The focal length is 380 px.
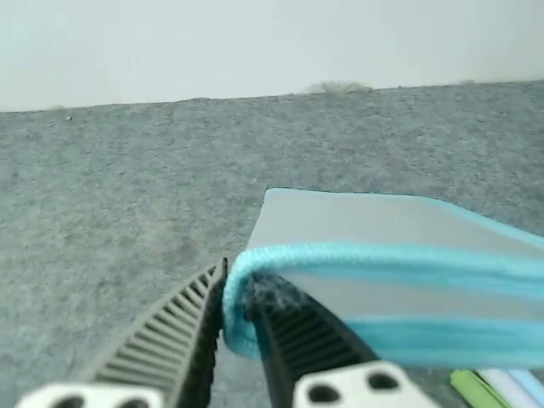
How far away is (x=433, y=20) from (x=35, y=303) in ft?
1.605

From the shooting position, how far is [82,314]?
0.278 meters

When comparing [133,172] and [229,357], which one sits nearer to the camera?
[229,357]

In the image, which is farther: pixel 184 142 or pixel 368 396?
pixel 184 142

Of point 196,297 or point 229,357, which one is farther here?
point 229,357

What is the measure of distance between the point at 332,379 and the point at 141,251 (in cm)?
27.2

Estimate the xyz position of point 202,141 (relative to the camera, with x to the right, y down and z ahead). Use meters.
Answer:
(-0.077, -0.073, 0.435)

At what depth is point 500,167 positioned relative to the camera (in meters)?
0.369

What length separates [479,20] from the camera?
44.6 cm

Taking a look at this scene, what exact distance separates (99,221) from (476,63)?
47.2 centimetres

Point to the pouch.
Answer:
[374,225]

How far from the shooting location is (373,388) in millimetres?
76

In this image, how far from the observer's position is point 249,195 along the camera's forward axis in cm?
36.1

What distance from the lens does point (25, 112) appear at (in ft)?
1.638

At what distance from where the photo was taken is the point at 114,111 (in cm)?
49.1

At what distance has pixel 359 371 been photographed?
0.078 m

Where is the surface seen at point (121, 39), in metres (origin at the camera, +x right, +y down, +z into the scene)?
(-0.172, -0.191, 0.442)

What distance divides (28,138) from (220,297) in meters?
0.448
